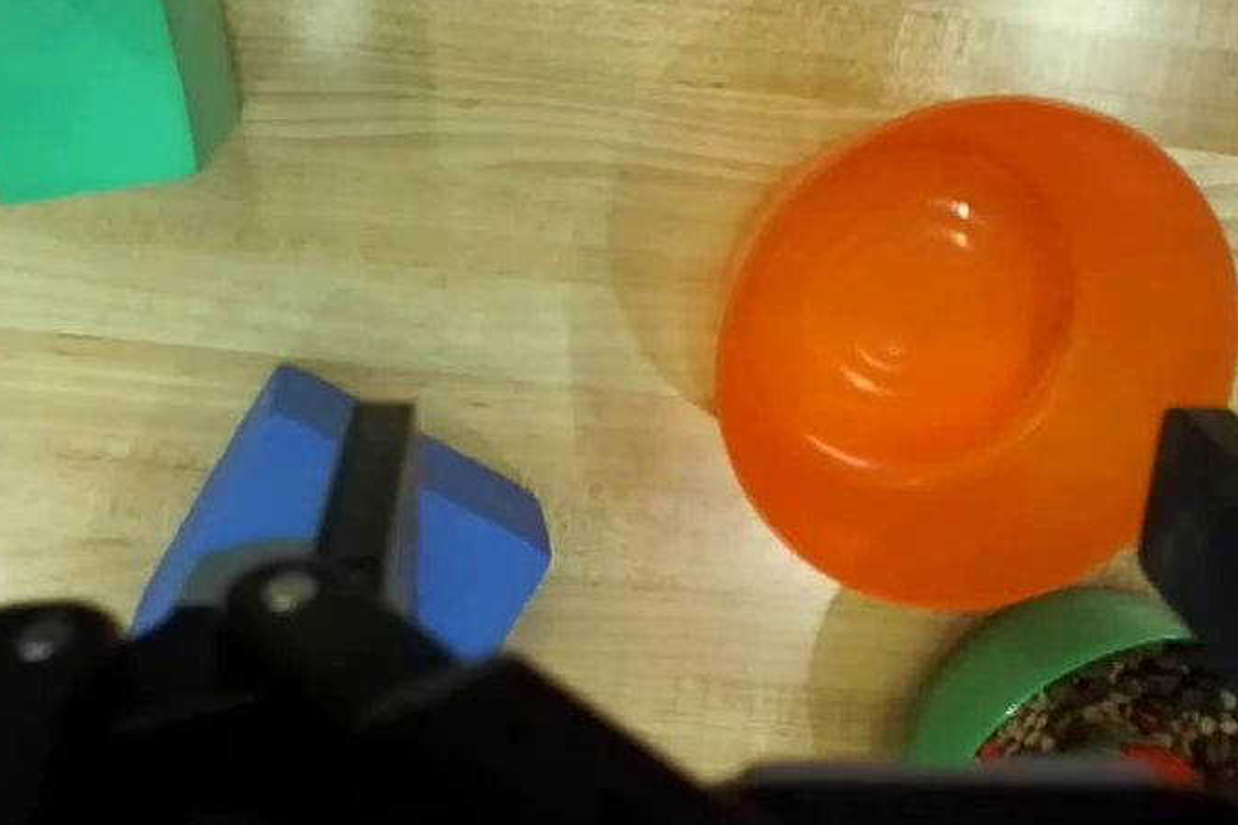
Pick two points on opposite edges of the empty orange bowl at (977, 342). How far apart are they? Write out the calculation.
Actual size ≈ 11.8 cm
Edges: (889, 122), (1070, 583)
Apparent size = √((1070 − 889)² + (583 − 122)²) = 495 px
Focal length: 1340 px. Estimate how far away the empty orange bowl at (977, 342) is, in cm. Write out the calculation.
Depth = focal length × actual size / apparent size = 1340 × 11.8 / 495 = 31.9 cm
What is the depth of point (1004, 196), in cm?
33.4
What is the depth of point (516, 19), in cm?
31.7
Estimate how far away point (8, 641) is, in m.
0.103
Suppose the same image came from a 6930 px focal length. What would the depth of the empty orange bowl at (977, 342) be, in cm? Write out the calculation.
Depth = focal length × actual size / apparent size = 6930 × 11.8 / 495 = 165.2 cm
